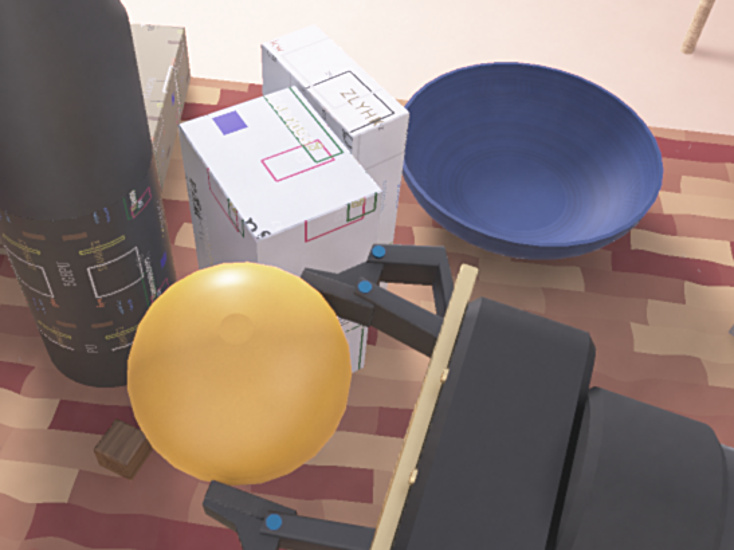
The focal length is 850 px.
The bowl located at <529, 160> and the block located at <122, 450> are 15 inches apart.
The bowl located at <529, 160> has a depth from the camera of 26 inches.
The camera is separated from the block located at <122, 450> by 19 inches.
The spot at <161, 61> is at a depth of 26 inches.
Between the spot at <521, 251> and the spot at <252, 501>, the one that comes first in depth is the spot at <252, 501>.
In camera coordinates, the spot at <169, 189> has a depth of 25 inches.
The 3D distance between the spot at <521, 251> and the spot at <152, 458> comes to 10 inches.
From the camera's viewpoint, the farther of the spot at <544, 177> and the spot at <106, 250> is the spot at <544, 177>.
